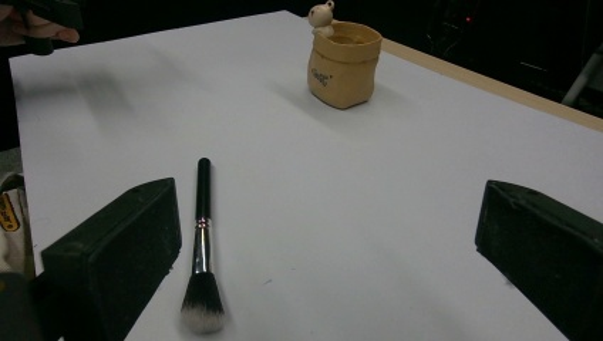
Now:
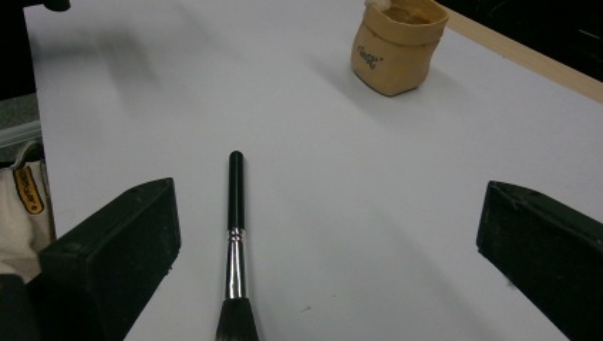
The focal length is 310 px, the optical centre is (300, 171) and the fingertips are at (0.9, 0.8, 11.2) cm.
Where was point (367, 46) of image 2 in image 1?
[318, 67]
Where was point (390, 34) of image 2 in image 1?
[334, 54]
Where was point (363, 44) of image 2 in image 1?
[315, 66]
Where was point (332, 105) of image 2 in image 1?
[291, 120]
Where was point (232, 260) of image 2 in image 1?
[199, 242]
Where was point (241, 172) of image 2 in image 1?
[208, 175]
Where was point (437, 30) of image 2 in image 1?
[373, 49]
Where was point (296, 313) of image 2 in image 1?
[260, 285]
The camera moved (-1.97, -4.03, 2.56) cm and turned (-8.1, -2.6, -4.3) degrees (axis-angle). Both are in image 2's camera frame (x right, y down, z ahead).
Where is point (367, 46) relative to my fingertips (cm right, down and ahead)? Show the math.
Match in image 1: (318, 67)
Lens distortion: small
Without the rotation = (318, 67) rotated by (8.1, 2.6, 4.3) degrees = (344, 17)
Shift in y = 17 - 46 = -29 px
Pixels from centre = 17 - 171 = -154 px
Depth = (focal length · move down - pixels from centre · move ahead) / shift = (310 · (-4.03) - (-154) · 2.56) / (-29) = (-1249.3 - (-394.24)) / (-29) = -855.06 / (-29) = 29.5 cm
Right of the camera ≈ 6.5 cm
Down from the camera ≈ -12.0 cm
Offset = (right, down, depth) - fingertips = (6.5, -12.0, 29.5) - (0.9, 0.8, 11.2) = (5.6, -12.8, 18.3) cm
Between the fingers? no
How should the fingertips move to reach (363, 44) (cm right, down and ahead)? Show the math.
Match in image 1: (315, 66)
Lens distortion: small
Without the rotation = (315, 66) rotated by (8.1, 2.6, 4.3) degrees = (341, 16)
Shift in y = 16 - 44 = -28 px
Pixels from centre = 16 - 171 = -155 px
Depth = (focal length · move down - pixels from centre · move ahead) / shift = (310 · (-4.03) - (-155) · 2.56) / (-28) = (-1249.3 - (-396.8)) / (-28) = -852.5 / (-28) = 30.4 cm
Right of the camera = (x - centre x) · depth / focal length = (363 - 300) · 30.4 / 310 = 6.2 cm
Down from the camera = (y - centre y) · depth / focal length = (44 - 171) · 30.4 / 310 = -12.5 cm
Offset = (right, down, depth) - fingertips = (6.2, -12.5, 30.4) - (0.9, 0.8, 11.2) = (5.3, -13.3, 19.2) cm
Between the fingers? no
